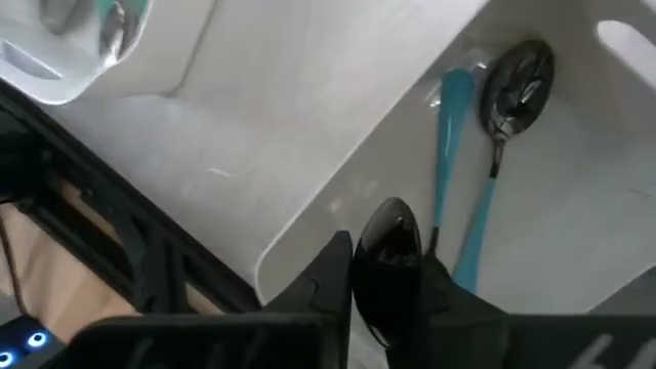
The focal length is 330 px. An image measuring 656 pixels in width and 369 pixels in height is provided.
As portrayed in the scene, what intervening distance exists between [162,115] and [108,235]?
0.359 ft

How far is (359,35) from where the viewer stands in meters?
0.21

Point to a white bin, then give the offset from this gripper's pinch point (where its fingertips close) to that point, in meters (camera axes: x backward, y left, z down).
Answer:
(359, 154), offset (-0.119, -0.009, -0.042)

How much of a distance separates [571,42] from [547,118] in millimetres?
43

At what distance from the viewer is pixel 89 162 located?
256mm

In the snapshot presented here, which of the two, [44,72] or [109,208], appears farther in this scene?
[109,208]

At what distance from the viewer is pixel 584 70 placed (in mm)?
190

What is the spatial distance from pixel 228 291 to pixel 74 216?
14.5 centimetres

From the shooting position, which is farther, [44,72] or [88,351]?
[44,72]

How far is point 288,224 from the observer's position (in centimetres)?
25.1

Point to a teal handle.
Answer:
(454, 110)

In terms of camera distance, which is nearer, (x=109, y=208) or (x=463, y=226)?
(x=463, y=226)

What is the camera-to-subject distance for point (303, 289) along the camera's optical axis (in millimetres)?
67

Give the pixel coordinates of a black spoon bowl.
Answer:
[388,246]

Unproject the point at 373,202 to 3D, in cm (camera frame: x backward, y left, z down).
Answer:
(-23.4, -3.0, 1.1)

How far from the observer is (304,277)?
0.07m

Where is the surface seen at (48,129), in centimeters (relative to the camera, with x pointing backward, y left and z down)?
(-25.4, 21.9, -4.5)

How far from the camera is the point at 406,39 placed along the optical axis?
20.5cm

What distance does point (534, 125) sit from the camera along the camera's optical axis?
202mm

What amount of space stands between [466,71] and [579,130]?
0.08m
